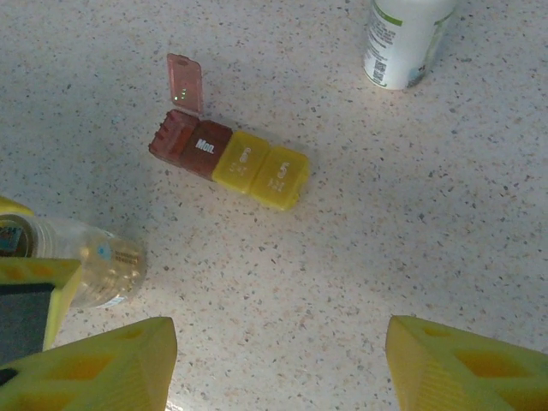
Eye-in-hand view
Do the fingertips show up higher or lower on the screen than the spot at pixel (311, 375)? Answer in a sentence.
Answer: In the picture, the fingertips appear higher than the spot at pixel (311, 375).
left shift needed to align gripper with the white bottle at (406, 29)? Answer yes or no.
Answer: no
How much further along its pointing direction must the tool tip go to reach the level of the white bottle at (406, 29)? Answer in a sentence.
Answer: The approach depth from the fingertips to the white bottle at (406, 29) is about 6.0 inches.
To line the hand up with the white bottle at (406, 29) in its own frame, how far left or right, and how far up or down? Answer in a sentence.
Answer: The alignment correction needed for the white bottle at (406, 29) in gripper coordinates is 2.9 inches right and 3.2 inches up.
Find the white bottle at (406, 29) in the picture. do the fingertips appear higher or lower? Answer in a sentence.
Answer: The fingertips are lower in the picture.
